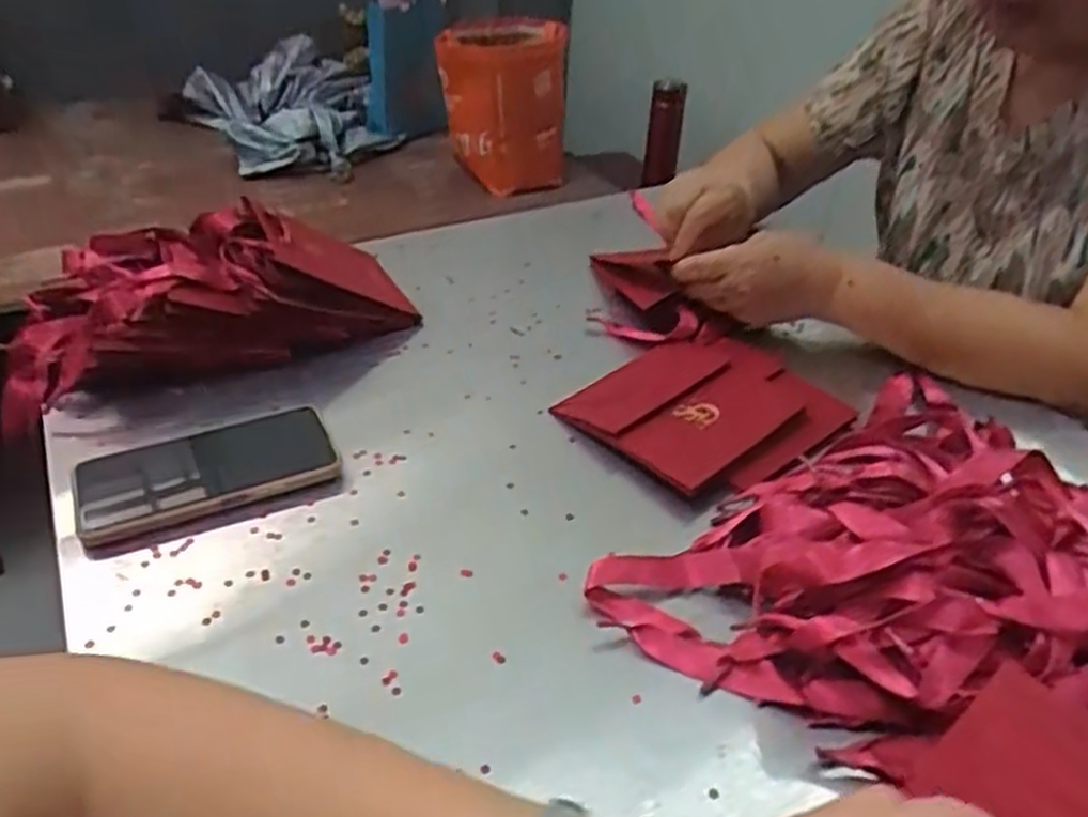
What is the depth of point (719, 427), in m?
0.624
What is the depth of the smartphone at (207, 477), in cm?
55.4
